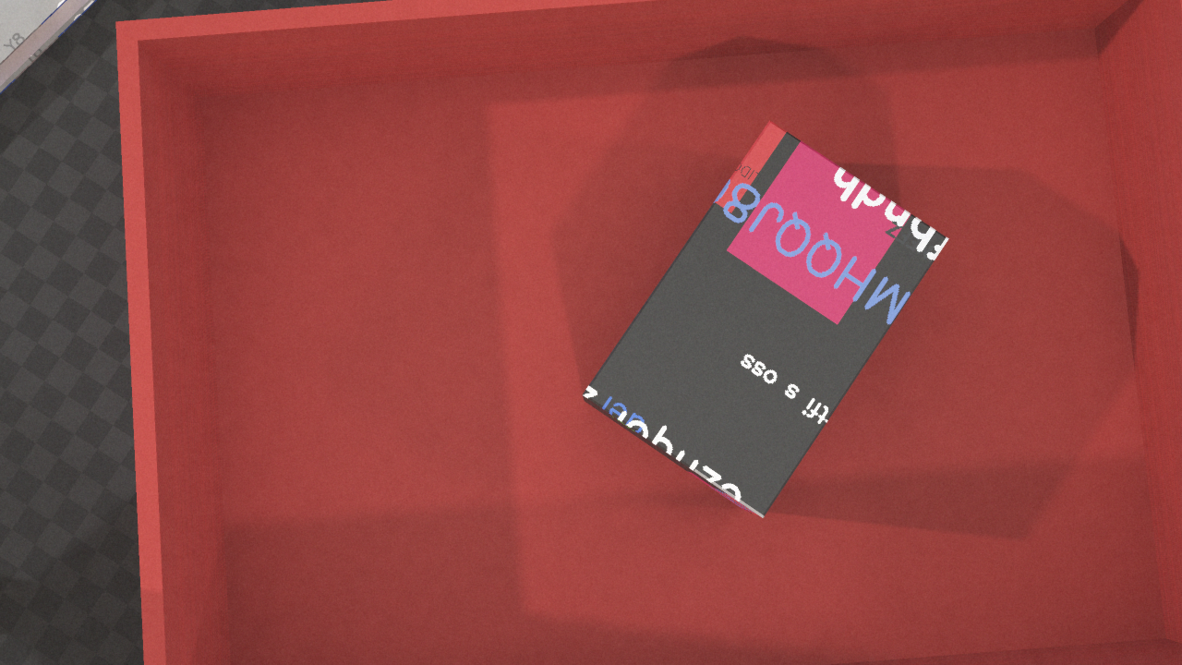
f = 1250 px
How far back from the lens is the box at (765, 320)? about 43.9 centimetres
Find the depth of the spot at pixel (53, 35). about 51.6 centimetres
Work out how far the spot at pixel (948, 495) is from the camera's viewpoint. about 49.4 centimetres
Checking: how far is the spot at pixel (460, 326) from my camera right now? about 50.2 centimetres
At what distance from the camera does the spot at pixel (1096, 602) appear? about 49.0 centimetres
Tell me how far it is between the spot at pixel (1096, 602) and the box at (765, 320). about 18.3 centimetres
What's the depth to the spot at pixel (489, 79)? about 51.1 centimetres
